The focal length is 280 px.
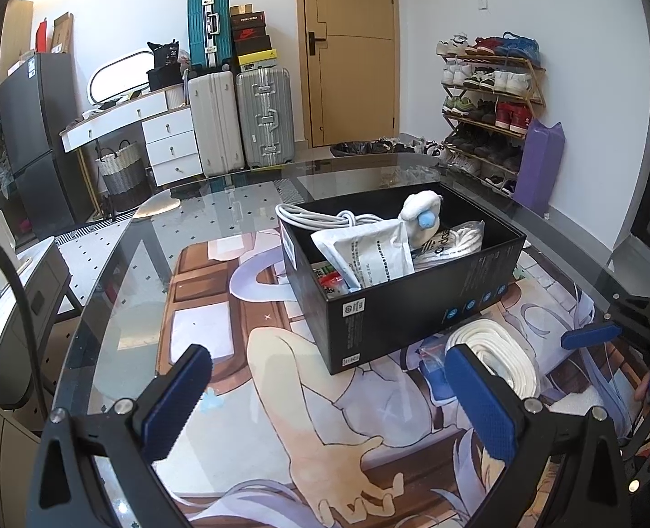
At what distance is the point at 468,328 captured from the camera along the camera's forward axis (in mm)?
186

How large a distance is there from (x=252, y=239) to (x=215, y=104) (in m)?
1.59

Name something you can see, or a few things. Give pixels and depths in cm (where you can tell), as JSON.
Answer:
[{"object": "shoe rack", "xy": [489, 114], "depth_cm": 124.1}, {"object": "white packet", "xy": [367, 254], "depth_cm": 18.6}, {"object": "printed mat", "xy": [258, 372], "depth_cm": 18.6}, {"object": "white plush toy", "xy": [421, 211], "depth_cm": 20.9}, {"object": "dresser", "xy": [159, 132], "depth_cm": 142.0}, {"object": "white cable", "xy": [313, 218]}]

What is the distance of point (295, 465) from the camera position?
5.18 inches

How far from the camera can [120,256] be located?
1.066ft

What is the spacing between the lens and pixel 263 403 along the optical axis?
0.17 meters

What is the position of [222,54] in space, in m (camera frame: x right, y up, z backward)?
(-0.650, 1.322, -1.296)

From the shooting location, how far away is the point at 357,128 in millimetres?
2354

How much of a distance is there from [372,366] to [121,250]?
0.39m

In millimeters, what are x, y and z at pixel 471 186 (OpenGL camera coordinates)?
(284, 151, -472)

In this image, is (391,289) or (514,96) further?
(514,96)

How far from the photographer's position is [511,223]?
0.36 metres

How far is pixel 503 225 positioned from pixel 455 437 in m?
0.17

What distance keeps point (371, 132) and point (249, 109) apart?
1.30m

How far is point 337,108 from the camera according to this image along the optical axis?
217.7 centimetres

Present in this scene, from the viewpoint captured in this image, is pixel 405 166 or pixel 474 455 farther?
pixel 405 166

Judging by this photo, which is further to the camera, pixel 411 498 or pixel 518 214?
pixel 518 214

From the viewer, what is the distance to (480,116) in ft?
4.26
